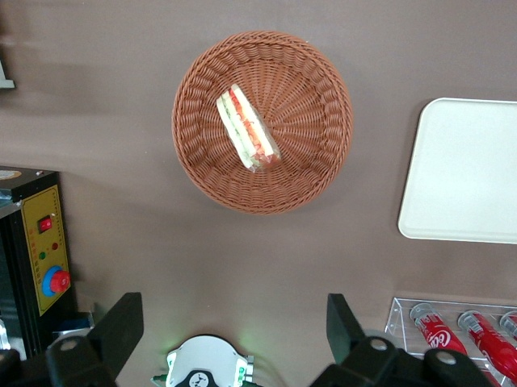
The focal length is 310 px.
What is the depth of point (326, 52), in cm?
51.5
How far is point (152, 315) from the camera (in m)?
0.704
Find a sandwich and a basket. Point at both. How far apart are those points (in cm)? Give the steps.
Sandwich: pixel (246, 128), depth ~ 46.7 cm
Basket: pixel (324, 161), depth ~ 54.2 cm
Gap across the image ~ 13.7 cm
Depth gap = 54.2 - 46.7 = 7.5 cm
Total distance = sqrt(gap across the image**2 + depth gap**2) = sqrt(13.7**2 + 7.5**2) = 15.6 cm
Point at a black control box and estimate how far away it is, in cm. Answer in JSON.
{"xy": [36, 258], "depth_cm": 54.6}
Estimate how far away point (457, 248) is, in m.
0.629
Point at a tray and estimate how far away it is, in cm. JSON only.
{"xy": [468, 169], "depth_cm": 57.3}
